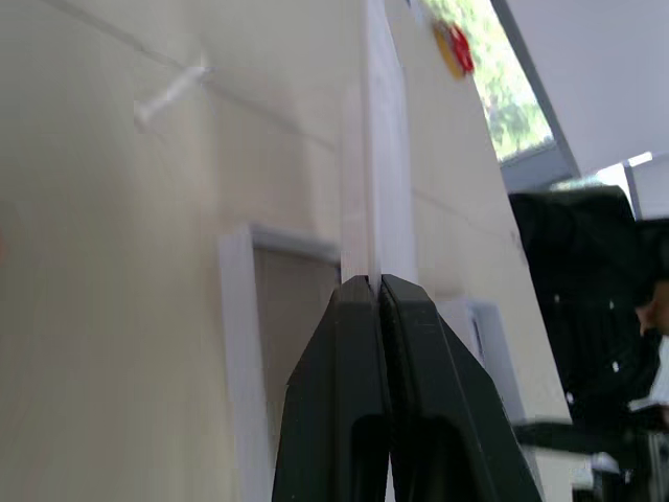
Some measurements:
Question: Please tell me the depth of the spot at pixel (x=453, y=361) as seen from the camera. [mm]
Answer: 68mm

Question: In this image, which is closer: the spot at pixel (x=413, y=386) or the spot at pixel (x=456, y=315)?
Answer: the spot at pixel (x=413, y=386)

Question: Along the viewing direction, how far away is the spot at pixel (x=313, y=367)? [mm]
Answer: 67mm

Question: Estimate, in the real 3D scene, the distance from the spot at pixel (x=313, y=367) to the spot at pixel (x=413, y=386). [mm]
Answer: 16mm

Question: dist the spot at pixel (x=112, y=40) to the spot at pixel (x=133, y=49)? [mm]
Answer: 8mm

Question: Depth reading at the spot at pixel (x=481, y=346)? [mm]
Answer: 380mm

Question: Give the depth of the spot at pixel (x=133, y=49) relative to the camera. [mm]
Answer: 168mm

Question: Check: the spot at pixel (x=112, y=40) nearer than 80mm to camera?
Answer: no

